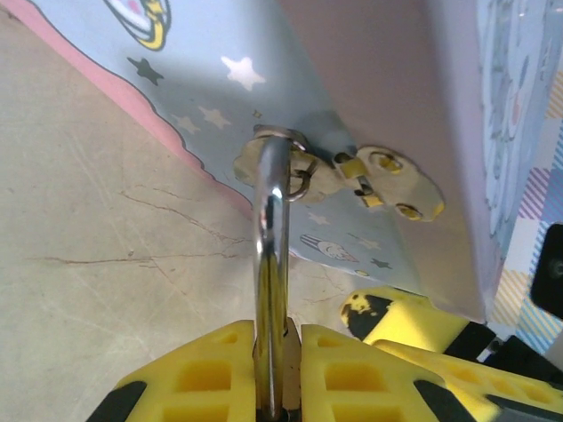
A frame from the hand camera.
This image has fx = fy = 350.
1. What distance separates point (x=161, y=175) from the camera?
About 9.5 centimetres
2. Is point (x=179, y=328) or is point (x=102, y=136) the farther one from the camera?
Point (x=179, y=328)
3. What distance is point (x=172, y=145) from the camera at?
About 9.0 centimetres
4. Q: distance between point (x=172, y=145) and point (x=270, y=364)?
About 5.8 centimetres
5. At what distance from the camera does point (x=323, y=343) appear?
About 7.9 centimetres
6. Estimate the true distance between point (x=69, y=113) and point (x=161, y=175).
About 2.7 centimetres
